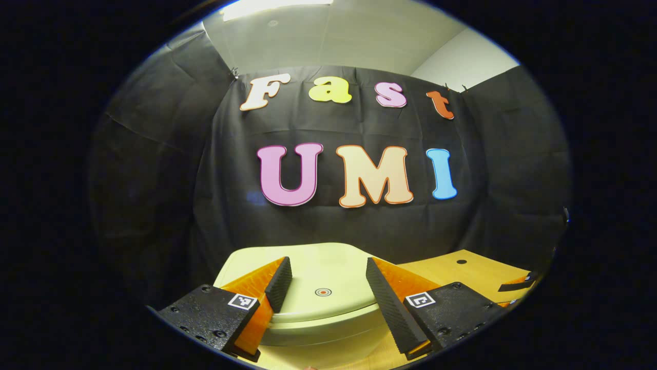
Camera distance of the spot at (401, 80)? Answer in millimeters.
The spot at (401, 80) sits about 757 millimeters away.
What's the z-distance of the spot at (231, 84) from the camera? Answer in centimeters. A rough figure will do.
73 centimeters.
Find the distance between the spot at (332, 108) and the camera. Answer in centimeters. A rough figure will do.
I'd estimate 71 centimeters.
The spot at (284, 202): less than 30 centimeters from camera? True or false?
False.
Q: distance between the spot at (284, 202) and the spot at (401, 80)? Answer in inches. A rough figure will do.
It comes to 42 inches.
